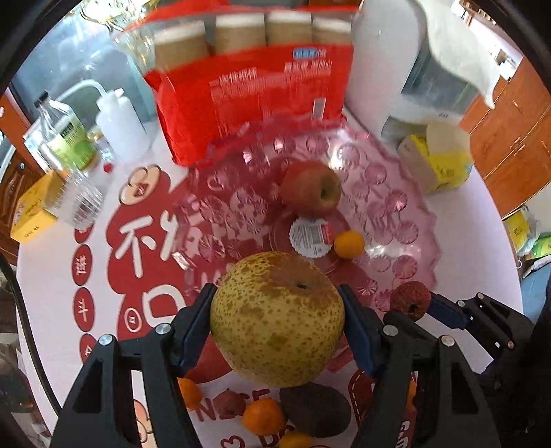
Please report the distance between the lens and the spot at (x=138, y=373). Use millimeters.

175

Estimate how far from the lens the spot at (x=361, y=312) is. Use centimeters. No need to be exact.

9

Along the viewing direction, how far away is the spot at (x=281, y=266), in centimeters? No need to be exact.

9

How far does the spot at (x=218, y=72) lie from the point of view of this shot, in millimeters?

165

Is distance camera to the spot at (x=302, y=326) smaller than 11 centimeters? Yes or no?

yes

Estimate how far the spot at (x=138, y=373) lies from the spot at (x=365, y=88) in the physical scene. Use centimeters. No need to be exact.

52

